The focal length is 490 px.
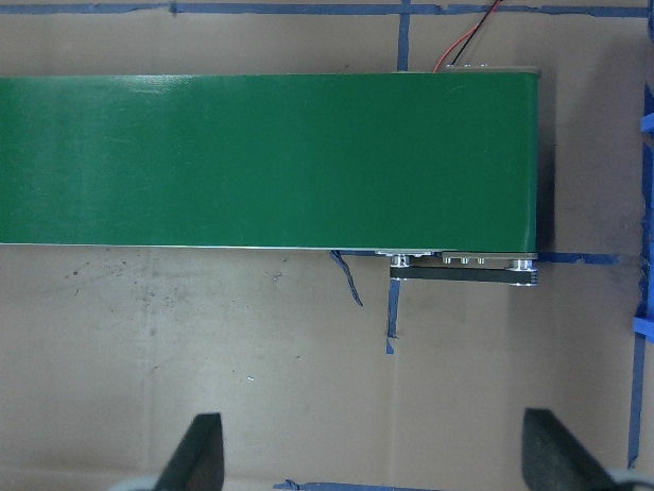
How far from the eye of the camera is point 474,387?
19.21 inches

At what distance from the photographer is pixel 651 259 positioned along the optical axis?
463 millimetres

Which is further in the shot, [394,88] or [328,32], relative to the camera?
[328,32]

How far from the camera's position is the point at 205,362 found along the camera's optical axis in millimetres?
508

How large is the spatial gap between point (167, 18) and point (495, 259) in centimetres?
39.7

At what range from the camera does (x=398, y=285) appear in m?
0.489

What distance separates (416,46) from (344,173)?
16.5 cm

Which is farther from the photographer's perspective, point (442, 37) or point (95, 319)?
point (95, 319)

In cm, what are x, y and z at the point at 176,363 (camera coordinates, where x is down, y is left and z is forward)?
(12.2, 15.5, 50.9)

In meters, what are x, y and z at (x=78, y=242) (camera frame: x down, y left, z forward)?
(-0.002, 0.221, 0.439)

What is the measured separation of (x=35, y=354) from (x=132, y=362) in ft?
0.344

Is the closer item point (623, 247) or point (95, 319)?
point (623, 247)

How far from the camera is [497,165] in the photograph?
408 millimetres

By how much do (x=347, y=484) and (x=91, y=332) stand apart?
1.006 feet

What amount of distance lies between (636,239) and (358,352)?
0.291 m

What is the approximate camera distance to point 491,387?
487mm

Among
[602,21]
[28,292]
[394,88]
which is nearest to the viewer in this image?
[394,88]

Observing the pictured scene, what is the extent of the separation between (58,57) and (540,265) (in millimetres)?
530

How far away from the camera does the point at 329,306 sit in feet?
1.628

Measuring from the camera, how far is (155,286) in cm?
50.9

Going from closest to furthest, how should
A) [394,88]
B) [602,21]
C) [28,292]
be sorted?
[394,88] → [602,21] → [28,292]

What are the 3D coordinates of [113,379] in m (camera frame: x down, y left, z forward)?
(0.140, 0.222, 0.514)

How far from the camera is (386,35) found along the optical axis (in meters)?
0.483
